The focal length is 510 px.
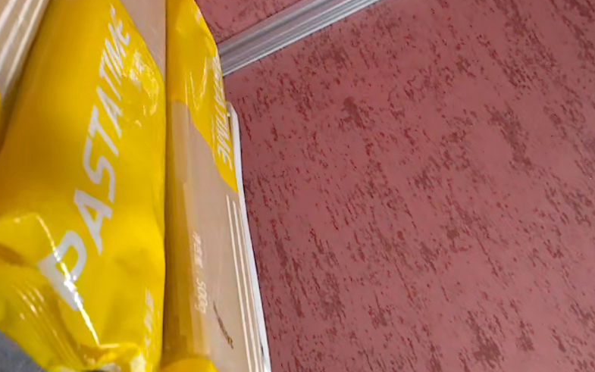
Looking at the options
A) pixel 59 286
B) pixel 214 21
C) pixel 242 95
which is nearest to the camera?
pixel 59 286

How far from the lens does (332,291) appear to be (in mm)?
665

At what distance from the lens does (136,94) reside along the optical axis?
0.181 m

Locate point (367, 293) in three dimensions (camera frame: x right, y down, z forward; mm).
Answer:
(70, 114, 657)

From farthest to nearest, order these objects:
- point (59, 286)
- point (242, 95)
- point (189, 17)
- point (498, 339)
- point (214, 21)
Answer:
point (242, 95) → point (214, 21) → point (498, 339) → point (189, 17) → point (59, 286)

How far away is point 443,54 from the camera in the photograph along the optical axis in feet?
2.274

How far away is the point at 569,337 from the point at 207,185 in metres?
0.504

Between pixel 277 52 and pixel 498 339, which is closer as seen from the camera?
pixel 498 339

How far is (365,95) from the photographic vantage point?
2.298ft

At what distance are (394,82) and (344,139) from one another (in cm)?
9.0

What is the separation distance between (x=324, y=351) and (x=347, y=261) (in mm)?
103

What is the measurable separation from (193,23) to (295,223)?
1.336 ft

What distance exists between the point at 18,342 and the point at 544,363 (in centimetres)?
59.7

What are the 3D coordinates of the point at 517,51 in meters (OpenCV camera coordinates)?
(0.239, -0.150, 0.677)

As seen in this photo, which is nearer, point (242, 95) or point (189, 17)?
point (189, 17)

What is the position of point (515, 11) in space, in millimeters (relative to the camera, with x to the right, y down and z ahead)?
(242, -196, 686)

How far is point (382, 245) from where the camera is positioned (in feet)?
2.179

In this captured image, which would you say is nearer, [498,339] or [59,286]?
[59,286]

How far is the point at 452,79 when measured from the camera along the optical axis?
2.247 ft

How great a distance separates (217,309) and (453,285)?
49.8cm

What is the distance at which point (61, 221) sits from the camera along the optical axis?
4.29 inches

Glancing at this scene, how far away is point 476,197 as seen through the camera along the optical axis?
0.656 meters

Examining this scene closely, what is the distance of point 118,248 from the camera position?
131 millimetres
